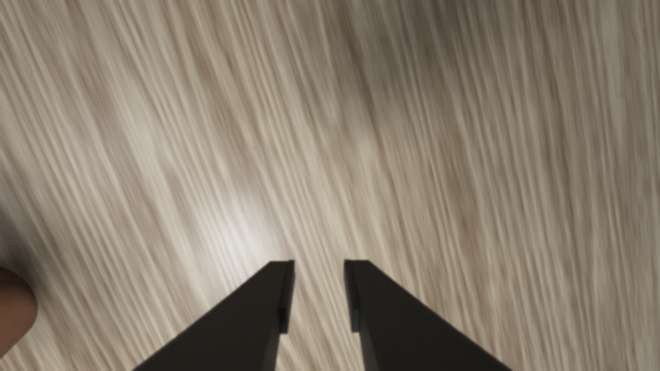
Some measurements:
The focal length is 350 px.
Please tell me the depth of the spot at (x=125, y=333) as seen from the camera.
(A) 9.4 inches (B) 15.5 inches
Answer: A
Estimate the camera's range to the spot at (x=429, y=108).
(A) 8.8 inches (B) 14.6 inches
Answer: A
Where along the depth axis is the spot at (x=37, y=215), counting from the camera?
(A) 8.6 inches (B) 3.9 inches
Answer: A
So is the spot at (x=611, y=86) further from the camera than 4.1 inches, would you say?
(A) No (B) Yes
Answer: B
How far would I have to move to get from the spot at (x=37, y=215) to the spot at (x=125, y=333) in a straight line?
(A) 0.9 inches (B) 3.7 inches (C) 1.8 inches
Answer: B
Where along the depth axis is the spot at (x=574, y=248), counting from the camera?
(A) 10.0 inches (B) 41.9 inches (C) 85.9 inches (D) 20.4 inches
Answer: A
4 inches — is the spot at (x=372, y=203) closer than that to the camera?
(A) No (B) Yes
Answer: A
